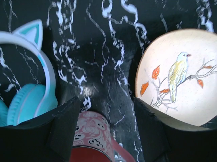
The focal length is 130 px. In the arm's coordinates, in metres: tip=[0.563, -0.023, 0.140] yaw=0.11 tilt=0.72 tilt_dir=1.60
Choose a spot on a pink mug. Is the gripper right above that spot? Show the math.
Pink mug: at (90, 135)
Where the gripper would land: (104, 82)
Offset right in the picture ≈ -0.021 m
Offset up in the picture ≈ -0.063 m
Picture right, in the arm's axes = (cos(yaw), sin(yaw)) = (cos(0.11), sin(0.11)) = (0.994, 0.110)
Picture up, in the arm's axes = (-sin(yaw), cos(yaw)) = (-0.110, 0.994)
Move = offset right · picture right + offset up · picture up = -0.021 · (0.994, 0.110) + (-0.063) · (-0.110, 0.994) = (-0.014, -0.065) m
Goal = tip + move = (0.563, -0.023) + (-0.014, -0.065) = (0.549, -0.088) m
Length of the move = √((-0.014)² + (-0.065)²) = 0.066 m
Lined up (within 0.02 m)? 0.066 ≥ 0.02, so no
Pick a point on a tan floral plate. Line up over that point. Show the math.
Tan floral plate: at (179, 81)
Where the gripper would land: (104, 82)
Offset right in the picture ≈ 0.156 m
Offset up in the picture ≈ 0.004 m
Picture right, in the arm's axes = (cos(yaw), sin(yaw)) = (cos(0.11), sin(0.11)) = (0.994, 0.110)
Picture up, in the arm's axes = (-sin(yaw), cos(yaw)) = (-0.110, 0.994)
Move = offset right · picture right + offset up · picture up = 0.156 · (0.994, 0.110) + 0.004 · (-0.110, 0.994) = (0.155, 0.021) m
Goal = tip + move = (0.563, -0.023) + (0.155, 0.021) = (0.718, -0.002) m
Length of the move = √(0.155² + 0.021²) = 0.156 m
Lined up to begin with (within 0.02 m)? 0.156 ≥ 0.02, so no
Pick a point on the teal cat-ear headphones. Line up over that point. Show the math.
Teal cat-ear headphones: at (27, 97)
Where the gripper would land: (104, 82)
Offset right in the picture ≈ -0.120 m
Offset up in the picture ≈ -0.014 m
Picture right, in the arm's axes = (cos(yaw), sin(yaw)) = (cos(0.11), sin(0.11)) = (0.994, 0.110)
Picture up, in the arm's axes = (-sin(yaw), cos(yaw)) = (-0.110, 0.994)
Move = offset right · picture right + offset up · picture up = -0.120 · (0.994, 0.110) + (-0.014) · (-0.110, 0.994) = (-0.118, -0.027) m
Goal = tip + move = (0.563, -0.023) + (-0.118, -0.027) = (0.445, -0.050) m
Length of the move = √((-0.118)² + (-0.027)²) = 0.121 m
Lined up to begin with (within 0.02 m)? 0.121 ≥ 0.02, so no
